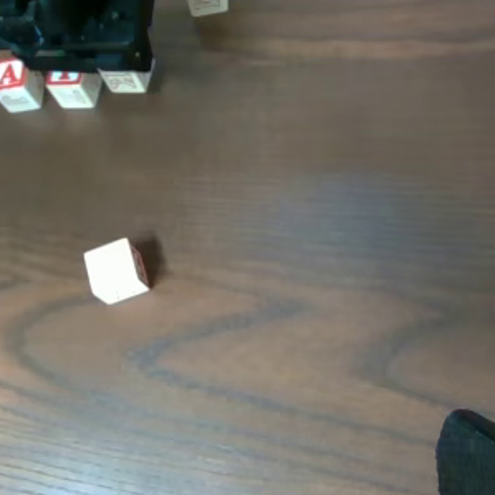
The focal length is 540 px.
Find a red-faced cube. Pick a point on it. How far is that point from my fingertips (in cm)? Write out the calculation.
Where the fingertips would meet: at (167, 454), depth ~ 9.5 cm
Red-faced cube: at (72, 85), depth ~ 40.1 cm
Ahead = object depth - fingertip depth = 40.1 - 9.5 = 30.6 cm
Right of the fingertips ~ -7.2 cm
Down from the fingertips ~ -16.3 cm
Total distance = sqrt(ahead**2 + right**2 + down**2) = sqrt(30.6**2 + (-7.2)**2 + (-16.3)**2) = 35.4 cm
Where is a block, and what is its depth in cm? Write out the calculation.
Position in the image: (113, 260)
Edge pixels: (106, 246), (125, 299)
Size in the image = sqrt((125 - 106)**2 + (299 - 246)**2) = 56 px
True size ~ 3.7 cm
Depth = focal length * true size / size in the image = 540 * 3.7 / 56 = 35.7 cm
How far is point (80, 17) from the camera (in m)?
0.287
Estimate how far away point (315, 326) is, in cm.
32.4
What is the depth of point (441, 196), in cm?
33.0
